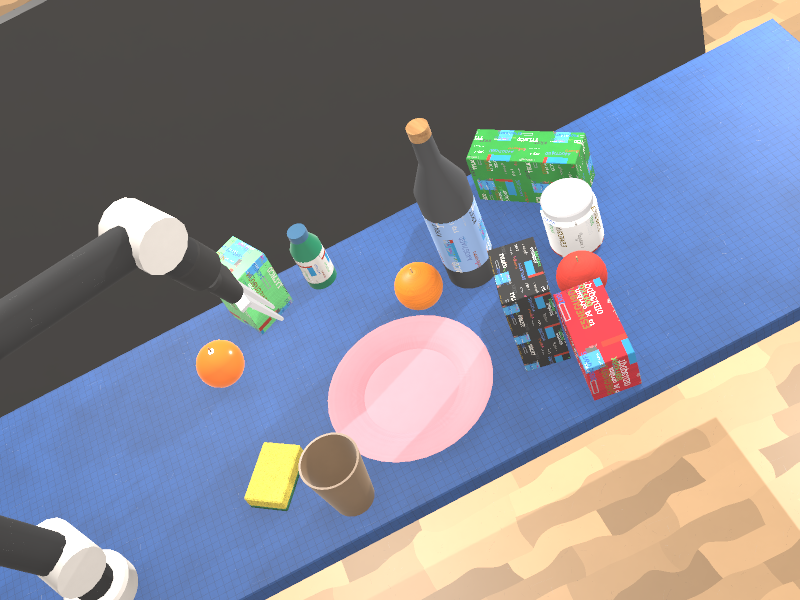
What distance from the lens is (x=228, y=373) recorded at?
63.69 inches

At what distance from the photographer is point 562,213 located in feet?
5.052

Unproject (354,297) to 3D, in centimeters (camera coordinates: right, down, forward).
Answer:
(-6.9, -0.4, 169.1)

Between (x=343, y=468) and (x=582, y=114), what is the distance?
38.55 inches

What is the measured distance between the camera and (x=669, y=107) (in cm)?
173.3

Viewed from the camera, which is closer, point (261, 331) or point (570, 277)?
point (570, 277)

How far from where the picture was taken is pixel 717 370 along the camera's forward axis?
2.253 metres

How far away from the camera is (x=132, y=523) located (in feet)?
5.124

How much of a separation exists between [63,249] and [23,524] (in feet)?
2.226

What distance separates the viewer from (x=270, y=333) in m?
1.698

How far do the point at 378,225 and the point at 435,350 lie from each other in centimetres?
28.0

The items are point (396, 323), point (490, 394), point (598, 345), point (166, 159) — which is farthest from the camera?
point (166, 159)

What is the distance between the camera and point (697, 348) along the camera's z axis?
4.794ft

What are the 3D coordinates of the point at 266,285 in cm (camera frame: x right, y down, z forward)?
(-20.0, -2.2, 166.3)

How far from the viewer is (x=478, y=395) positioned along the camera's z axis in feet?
4.932

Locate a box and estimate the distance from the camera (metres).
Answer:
(598, 339), 1.425 metres

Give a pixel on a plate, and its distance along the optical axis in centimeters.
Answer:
(411, 388), 155.4 centimeters

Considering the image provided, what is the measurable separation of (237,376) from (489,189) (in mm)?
477

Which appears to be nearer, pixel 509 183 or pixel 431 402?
pixel 431 402
